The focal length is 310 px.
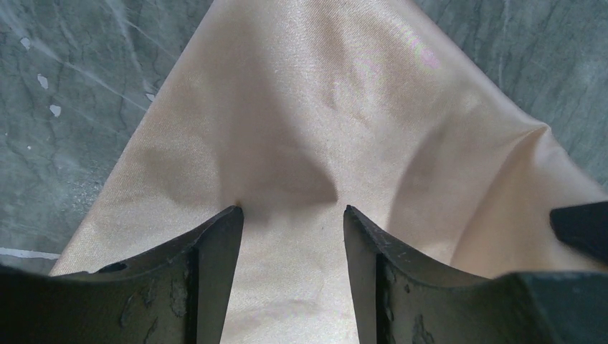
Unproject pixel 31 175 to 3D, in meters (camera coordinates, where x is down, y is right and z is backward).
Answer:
(0.001, -0.112, -0.126)

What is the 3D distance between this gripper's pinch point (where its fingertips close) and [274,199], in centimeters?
1.1

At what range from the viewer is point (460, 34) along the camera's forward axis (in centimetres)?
14.3

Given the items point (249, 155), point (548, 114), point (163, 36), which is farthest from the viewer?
point (548, 114)

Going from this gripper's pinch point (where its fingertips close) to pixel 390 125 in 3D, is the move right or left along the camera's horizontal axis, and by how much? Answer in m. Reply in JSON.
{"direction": "right", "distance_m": 0.048}

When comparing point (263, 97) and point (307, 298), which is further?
point (307, 298)

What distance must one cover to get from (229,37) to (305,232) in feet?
0.33

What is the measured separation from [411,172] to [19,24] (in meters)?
0.17

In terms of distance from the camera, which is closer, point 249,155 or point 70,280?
point 70,280

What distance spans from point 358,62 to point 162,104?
0.273 feet

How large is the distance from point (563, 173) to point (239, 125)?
168 mm

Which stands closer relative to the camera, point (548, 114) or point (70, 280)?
point (70, 280)

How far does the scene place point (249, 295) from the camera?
0.18 meters

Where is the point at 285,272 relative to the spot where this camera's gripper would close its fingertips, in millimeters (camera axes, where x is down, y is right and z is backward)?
(38, -4, -25)

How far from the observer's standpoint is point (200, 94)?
0.13 m

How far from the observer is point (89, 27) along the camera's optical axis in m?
0.11

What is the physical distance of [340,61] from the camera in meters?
0.13

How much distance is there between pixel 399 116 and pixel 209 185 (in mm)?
95

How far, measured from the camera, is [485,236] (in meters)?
0.18

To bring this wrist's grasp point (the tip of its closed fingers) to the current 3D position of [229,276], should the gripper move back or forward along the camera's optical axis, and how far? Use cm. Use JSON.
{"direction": "back", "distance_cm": 2.3}

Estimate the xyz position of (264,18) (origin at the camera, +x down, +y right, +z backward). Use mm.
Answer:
(-60, -15, -119)

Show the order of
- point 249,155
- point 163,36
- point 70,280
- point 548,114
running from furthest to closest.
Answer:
point 548,114 → point 249,155 → point 163,36 → point 70,280

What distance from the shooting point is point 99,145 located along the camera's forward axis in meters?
0.13

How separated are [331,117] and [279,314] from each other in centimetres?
12.3

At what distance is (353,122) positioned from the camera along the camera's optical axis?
14.4 centimetres

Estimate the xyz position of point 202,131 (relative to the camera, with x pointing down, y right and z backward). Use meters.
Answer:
(-0.018, -0.043, -0.133)

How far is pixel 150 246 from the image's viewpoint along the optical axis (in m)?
0.15
